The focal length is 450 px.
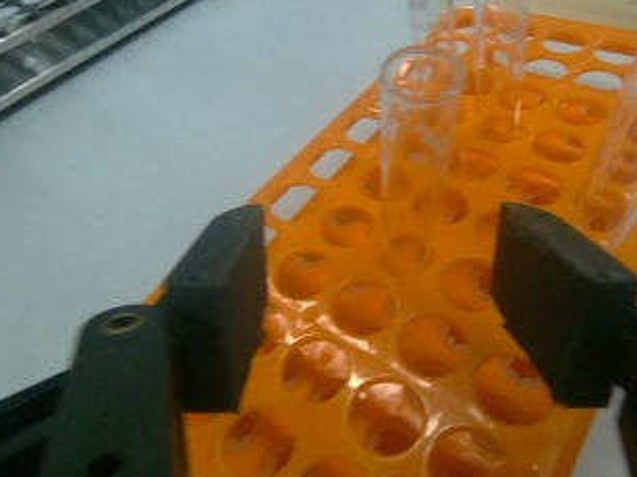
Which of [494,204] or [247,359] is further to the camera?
[494,204]

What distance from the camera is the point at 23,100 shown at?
0.342 m

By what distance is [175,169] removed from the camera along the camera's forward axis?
264 millimetres

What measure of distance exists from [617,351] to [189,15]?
413 mm

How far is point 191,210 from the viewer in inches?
9.45

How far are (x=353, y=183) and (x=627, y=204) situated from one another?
3.34 inches

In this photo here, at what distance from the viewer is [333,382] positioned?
118 mm

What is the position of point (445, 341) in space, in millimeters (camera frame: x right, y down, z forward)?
(34, 28, 120)

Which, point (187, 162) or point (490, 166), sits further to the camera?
point (187, 162)

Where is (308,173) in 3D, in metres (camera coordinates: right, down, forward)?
(-0.004, -0.024, 0.169)

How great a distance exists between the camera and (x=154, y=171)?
0.266 metres

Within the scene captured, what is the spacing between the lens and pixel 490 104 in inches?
6.84

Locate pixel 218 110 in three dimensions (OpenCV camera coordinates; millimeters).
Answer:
(-63, -81, 293)

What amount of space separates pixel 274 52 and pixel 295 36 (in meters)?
0.024

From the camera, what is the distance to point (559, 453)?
3.80 inches

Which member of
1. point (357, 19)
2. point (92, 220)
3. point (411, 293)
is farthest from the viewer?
point (357, 19)

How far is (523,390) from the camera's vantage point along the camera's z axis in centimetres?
10.6

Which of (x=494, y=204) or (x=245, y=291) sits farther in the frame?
(x=494, y=204)

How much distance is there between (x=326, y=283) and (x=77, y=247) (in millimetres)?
160

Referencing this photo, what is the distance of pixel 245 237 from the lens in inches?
3.44

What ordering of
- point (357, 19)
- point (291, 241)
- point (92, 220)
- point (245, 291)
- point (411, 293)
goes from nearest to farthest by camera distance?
point (245, 291) < point (411, 293) < point (291, 241) < point (92, 220) < point (357, 19)

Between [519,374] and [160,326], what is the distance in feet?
0.284

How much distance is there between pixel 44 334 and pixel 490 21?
22.0 centimetres
